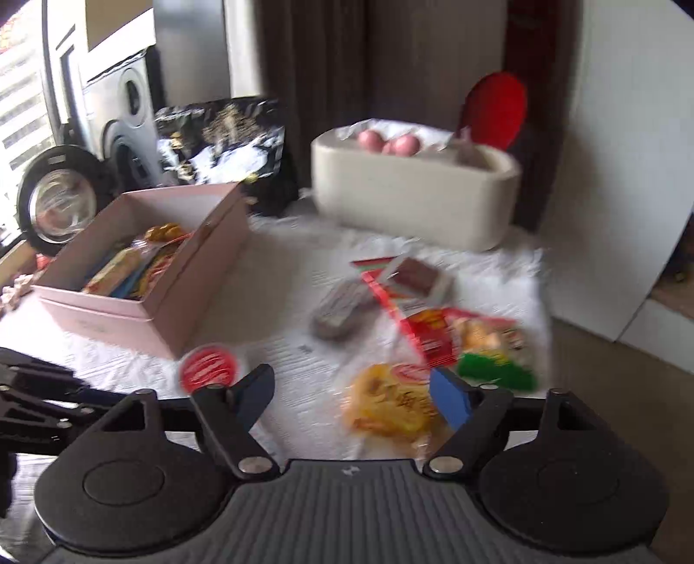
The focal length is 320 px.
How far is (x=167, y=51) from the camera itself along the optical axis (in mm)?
520

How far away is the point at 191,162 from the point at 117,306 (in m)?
0.29

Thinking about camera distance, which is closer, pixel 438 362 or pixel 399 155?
pixel 438 362

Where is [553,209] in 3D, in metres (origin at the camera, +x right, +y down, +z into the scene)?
(0.582, -0.242, 0.775)

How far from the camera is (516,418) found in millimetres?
77

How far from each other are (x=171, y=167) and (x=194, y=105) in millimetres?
115

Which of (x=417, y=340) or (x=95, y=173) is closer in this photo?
(x=417, y=340)

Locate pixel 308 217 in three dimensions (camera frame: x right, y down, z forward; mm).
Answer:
(-56, -100, 411)

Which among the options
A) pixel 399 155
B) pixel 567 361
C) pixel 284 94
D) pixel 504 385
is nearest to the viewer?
pixel 504 385

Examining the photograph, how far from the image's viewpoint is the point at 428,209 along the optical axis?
1.100 feet

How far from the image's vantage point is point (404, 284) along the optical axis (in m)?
0.29

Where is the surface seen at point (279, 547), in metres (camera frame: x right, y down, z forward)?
(-0.010, 0.037, 0.036)

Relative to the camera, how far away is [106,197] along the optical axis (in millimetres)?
991

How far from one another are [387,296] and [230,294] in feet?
0.50

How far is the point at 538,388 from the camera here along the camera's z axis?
0.738 ft

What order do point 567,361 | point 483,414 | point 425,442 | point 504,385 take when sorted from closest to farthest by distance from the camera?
1. point 483,414
2. point 425,442
3. point 504,385
4. point 567,361

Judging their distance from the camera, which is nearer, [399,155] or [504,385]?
[504,385]

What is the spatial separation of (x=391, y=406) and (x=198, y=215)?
0.33 meters

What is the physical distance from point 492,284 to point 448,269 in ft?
0.16

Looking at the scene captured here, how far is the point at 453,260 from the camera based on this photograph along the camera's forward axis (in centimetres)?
34.2

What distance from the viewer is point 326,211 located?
0.39 meters

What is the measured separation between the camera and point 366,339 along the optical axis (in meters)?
0.27

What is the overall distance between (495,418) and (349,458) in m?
0.15
